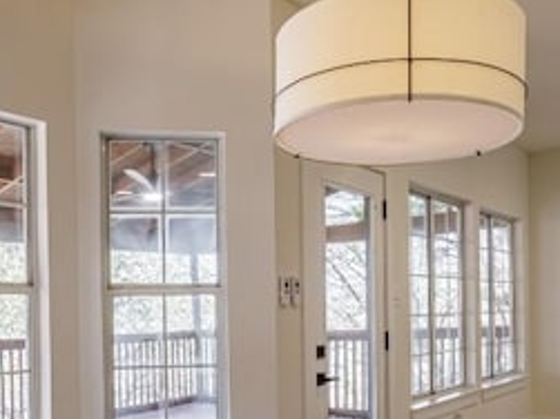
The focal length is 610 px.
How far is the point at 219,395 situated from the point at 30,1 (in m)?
1.98

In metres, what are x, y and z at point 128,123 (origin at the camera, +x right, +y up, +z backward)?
(-0.72, 0.38, -2.89)

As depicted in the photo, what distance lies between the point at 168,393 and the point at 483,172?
3712 mm

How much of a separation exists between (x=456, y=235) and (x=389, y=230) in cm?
151

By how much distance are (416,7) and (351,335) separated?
277 cm

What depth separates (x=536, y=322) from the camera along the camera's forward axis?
6.21 meters

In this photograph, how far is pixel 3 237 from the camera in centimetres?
258

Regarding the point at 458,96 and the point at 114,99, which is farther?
the point at 114,99

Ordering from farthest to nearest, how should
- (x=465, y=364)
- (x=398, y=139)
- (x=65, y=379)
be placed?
(x=465, y=364), (x=65, y=379), (x=398, y=139)

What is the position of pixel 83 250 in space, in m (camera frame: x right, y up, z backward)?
(-0.92, -0.20, -2.76)

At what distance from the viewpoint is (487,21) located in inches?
52.5

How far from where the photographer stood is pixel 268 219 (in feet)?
9.59

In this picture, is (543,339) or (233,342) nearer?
(233,342)

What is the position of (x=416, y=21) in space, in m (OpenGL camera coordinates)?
(0.26, 0.35, -1.28)

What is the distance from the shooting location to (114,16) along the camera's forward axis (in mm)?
2967

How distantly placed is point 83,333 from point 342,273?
163cm

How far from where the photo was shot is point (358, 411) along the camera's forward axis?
12.4 feet

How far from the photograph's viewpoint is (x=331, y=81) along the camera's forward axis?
1.32m

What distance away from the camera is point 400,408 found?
3.90 m

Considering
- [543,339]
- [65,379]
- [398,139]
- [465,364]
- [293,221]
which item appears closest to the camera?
[398,139]

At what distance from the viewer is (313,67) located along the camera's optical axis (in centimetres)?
136

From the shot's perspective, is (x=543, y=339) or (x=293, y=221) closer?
(x=293, y=221)

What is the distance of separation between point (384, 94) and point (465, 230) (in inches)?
169
